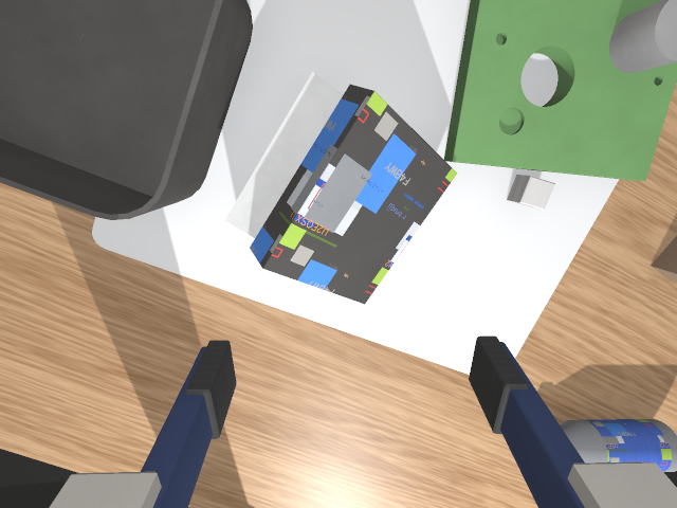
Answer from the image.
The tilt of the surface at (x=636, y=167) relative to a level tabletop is 0°.
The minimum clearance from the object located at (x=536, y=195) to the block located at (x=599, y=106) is 0.2 inches.
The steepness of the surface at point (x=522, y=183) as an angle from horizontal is 89°.
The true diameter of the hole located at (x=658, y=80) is 0.3 inches.
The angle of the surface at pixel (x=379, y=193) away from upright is 60°.
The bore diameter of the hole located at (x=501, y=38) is 0.4 inches.
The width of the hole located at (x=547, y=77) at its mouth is 1.9 inches.
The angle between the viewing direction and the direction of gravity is 16°.
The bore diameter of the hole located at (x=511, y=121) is 0.9 inches.
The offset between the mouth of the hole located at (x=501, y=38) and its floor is 0.2 inches.
